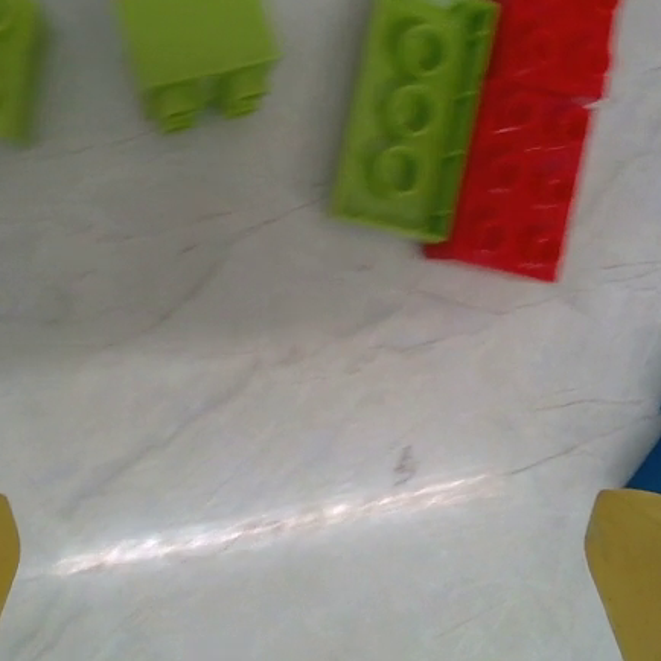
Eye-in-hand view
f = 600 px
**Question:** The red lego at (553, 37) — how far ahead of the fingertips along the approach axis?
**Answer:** 99 millimetres.

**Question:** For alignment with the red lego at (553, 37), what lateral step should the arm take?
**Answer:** Right 66 millimetres.

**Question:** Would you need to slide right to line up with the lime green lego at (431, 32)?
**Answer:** Yes.

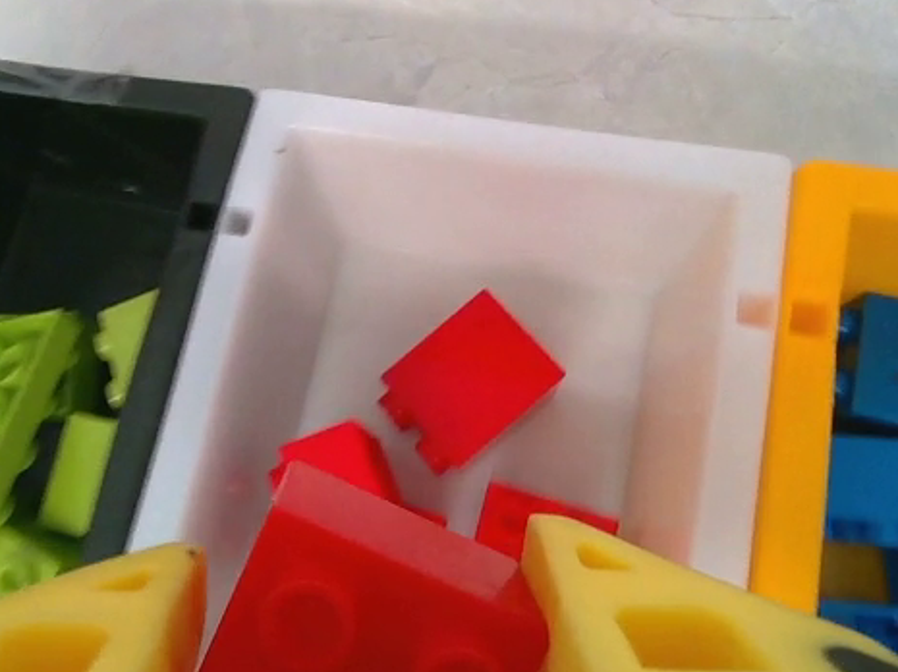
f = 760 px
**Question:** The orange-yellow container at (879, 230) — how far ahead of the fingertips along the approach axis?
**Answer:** 83 millimetres.

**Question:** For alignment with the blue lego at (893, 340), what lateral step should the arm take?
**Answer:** Right 134 millimetres.

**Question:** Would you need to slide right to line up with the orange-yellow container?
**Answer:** Yes.

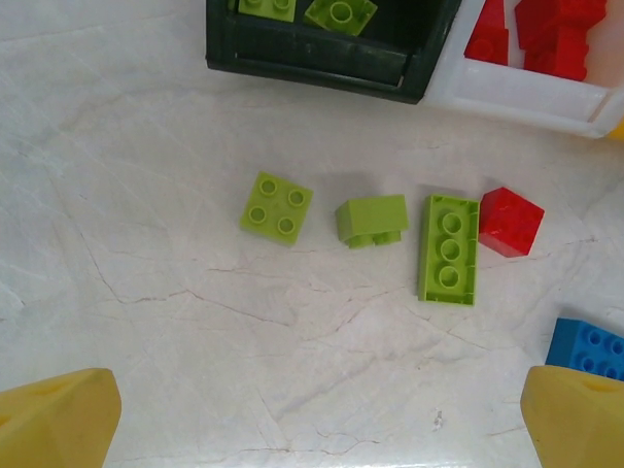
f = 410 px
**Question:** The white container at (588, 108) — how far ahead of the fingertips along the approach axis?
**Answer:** 176 millimetres.

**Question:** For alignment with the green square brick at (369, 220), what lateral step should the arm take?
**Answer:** Right 27 millimetres.

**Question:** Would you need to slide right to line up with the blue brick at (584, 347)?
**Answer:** Yes.

